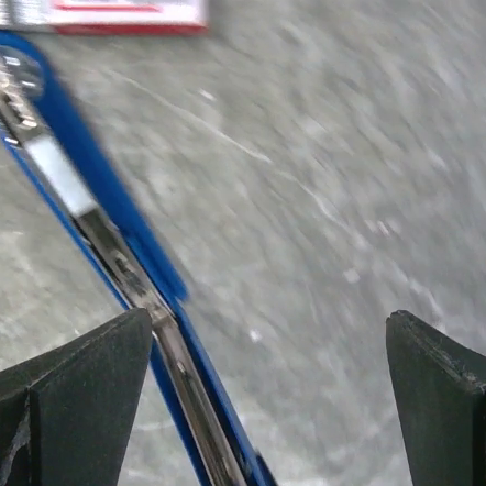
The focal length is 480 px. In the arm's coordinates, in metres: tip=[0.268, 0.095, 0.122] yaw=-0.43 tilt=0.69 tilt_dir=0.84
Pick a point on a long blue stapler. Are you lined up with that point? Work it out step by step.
Long blue stapler: pixel (17, 94)
Where the gripper would land if lowered straight down: (226, 249)
Error right in the image ≈ -0.090 m
Error up in the image ≈ 0.077 m
Image right, in the arm's axes = (cos(yaw), sin(yaw)) = (cos(-0.43), sin(-0.43)) = (0.909, -0.417)
Image up, in the arm's axes = (-sin(yaw), cos(yaw)) = (0.417, 0.909)
Move = error right × image right + error up × image up = -0.090 × (0.909, -0.417) + 0.077 × (0.417, 0.909) = (-0.050, 0.108) m
Goal = tip + move = (0.268, 0.095) + (-0.050, 0.108) = (0.218, 0.203) m
Distance to move = √((-0.050)² + 0.108²) = 0.119 m
Lined up (within 0.02 m)? 0.119 ≥ 0.02, so no
